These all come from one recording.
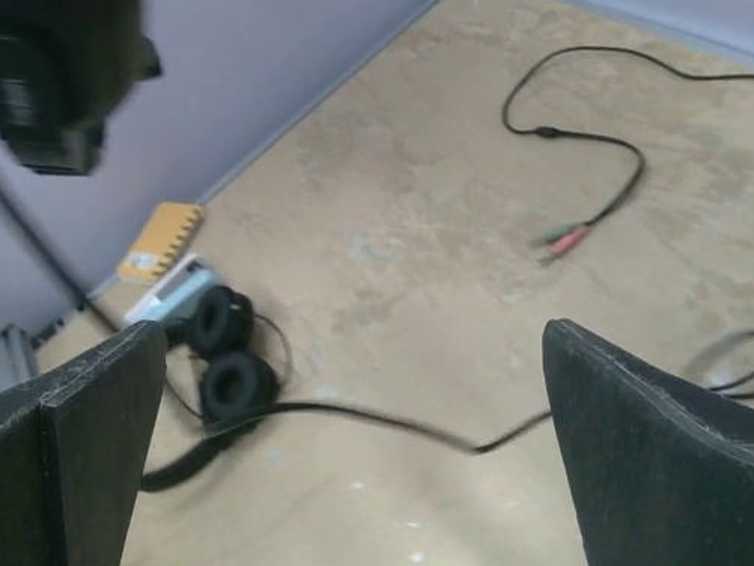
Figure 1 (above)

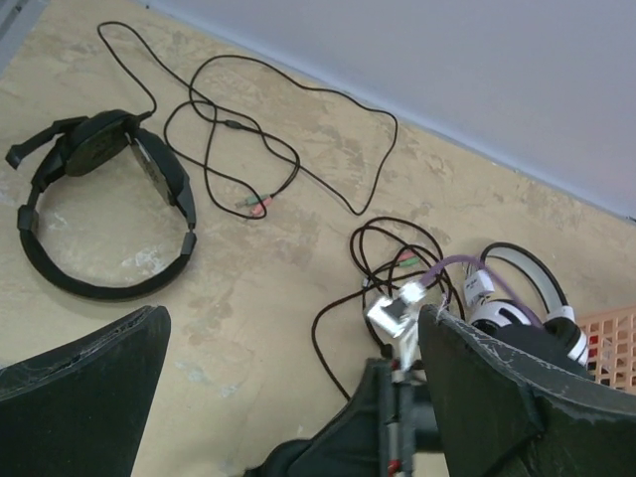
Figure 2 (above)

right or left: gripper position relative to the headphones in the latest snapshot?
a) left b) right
b

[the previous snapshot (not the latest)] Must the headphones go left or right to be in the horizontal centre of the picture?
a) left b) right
b

